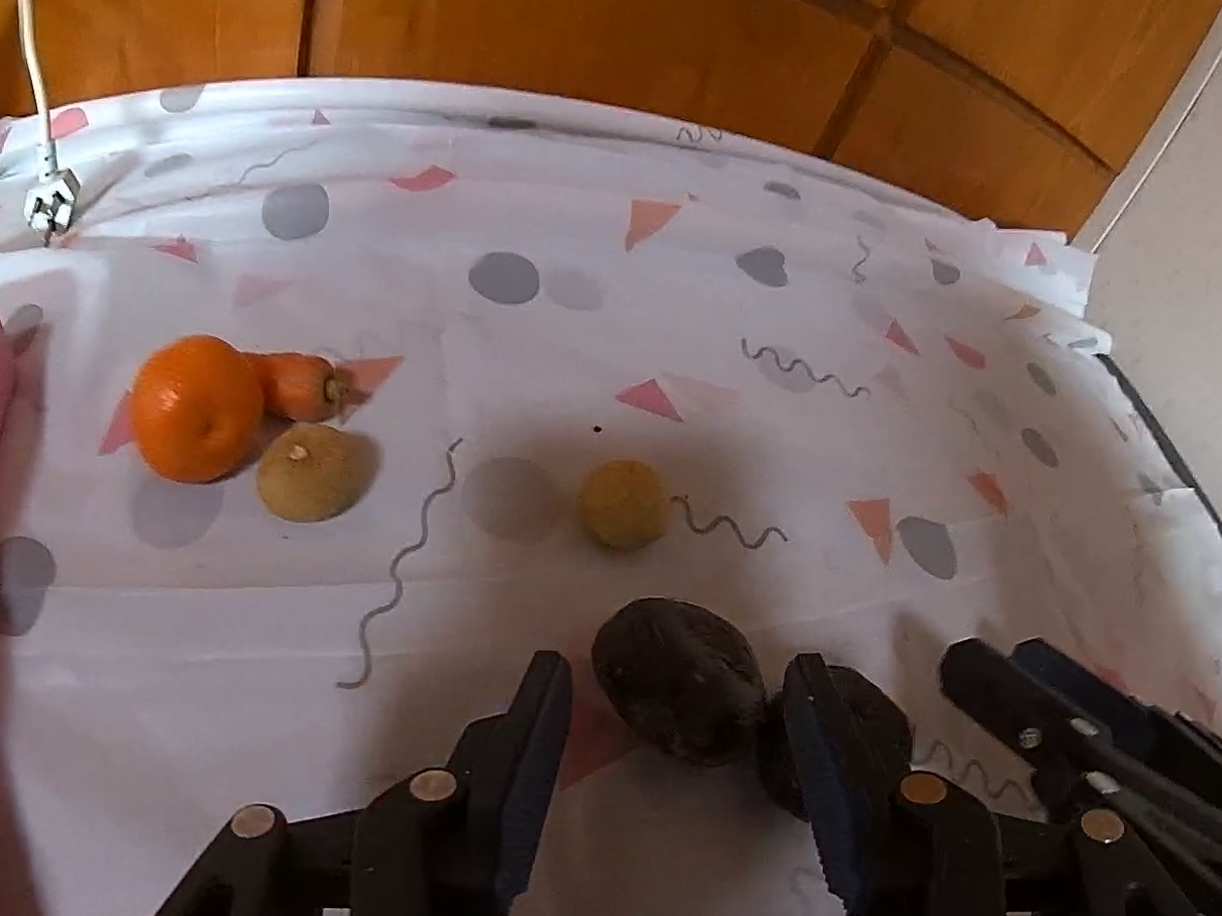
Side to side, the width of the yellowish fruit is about 1.0 in.
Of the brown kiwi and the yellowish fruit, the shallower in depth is the brown kiwi.
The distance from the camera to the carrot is 6.1 in.
